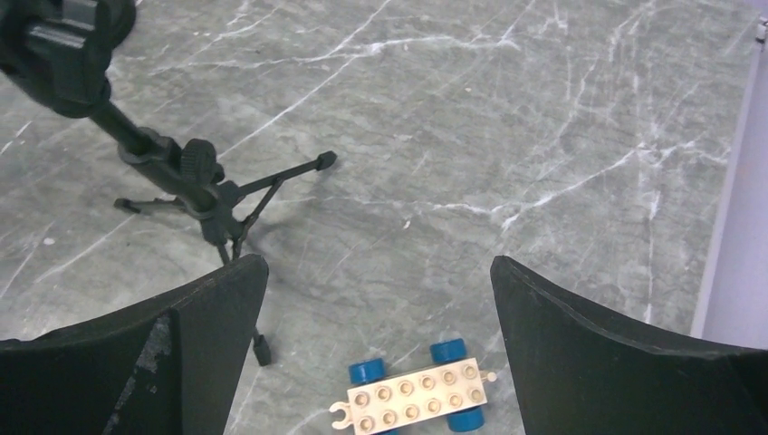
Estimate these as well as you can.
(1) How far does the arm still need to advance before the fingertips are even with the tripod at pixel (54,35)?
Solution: The tripod at pixel (54,35): 0.022 meters.
